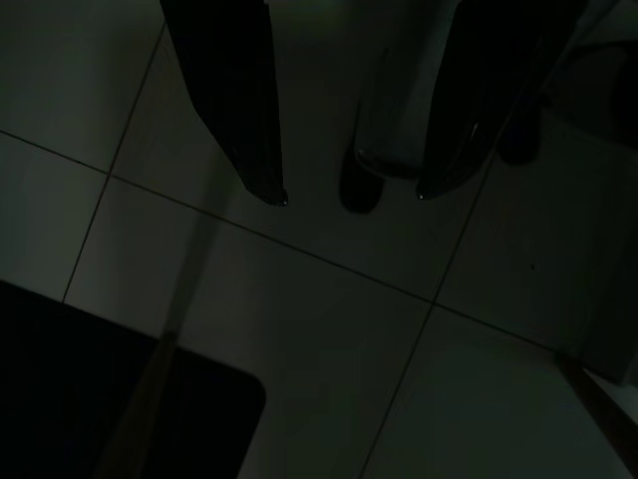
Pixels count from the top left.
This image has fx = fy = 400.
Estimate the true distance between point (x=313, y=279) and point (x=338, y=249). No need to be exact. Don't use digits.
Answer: Seven centimetres
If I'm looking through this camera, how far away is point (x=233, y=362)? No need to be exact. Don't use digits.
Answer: Seventy centimetres
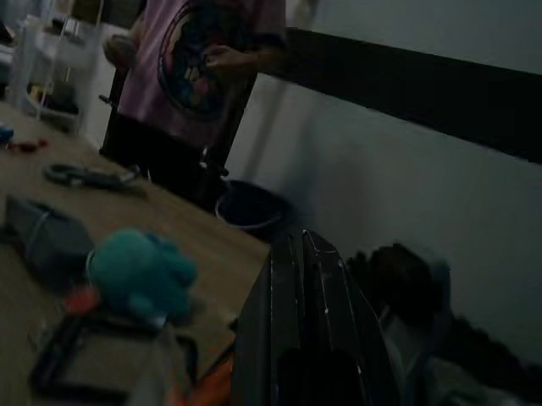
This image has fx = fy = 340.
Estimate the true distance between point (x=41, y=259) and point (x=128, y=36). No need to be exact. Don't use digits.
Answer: Ninety-three centimetres
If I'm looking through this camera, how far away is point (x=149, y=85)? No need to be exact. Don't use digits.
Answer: Ninety-seven centimetres
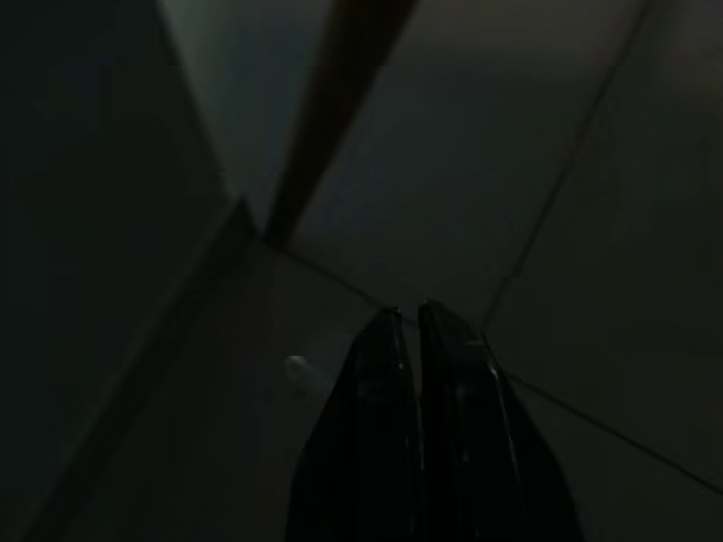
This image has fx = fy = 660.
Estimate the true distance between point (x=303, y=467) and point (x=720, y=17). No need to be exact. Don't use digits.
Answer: Ninety-four centimetres
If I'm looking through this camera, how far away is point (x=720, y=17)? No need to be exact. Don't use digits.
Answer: Eighty-two centimetres
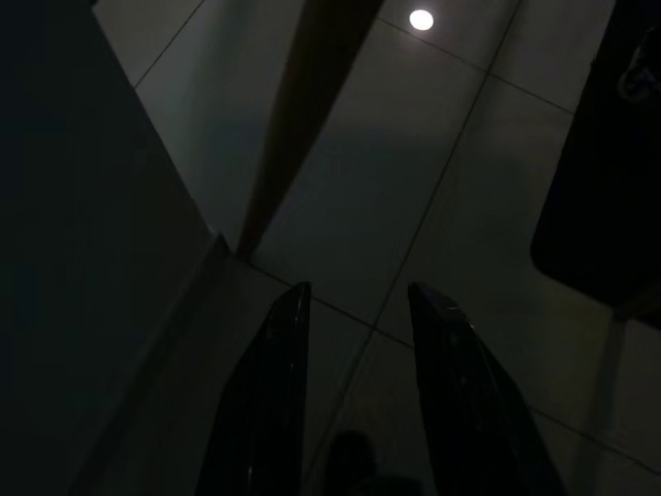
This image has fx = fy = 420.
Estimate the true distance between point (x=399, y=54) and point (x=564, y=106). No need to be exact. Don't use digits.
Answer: Thirty-seven centimetres
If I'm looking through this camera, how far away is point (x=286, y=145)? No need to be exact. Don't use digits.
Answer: Forty centimetres
